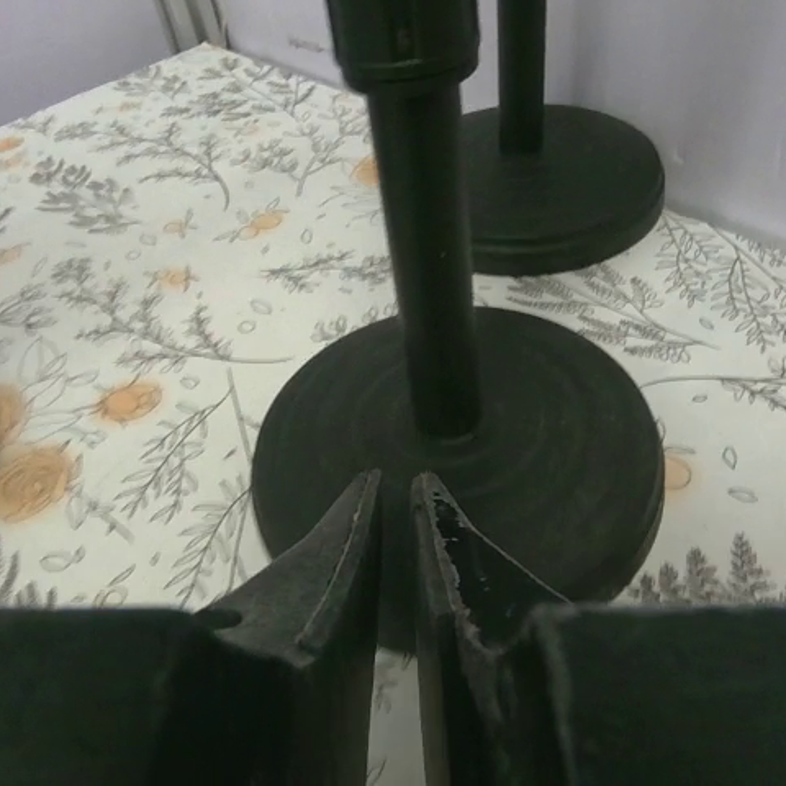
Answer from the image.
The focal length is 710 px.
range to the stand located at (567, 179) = 27 cm
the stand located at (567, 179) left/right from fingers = Right: 6 cm
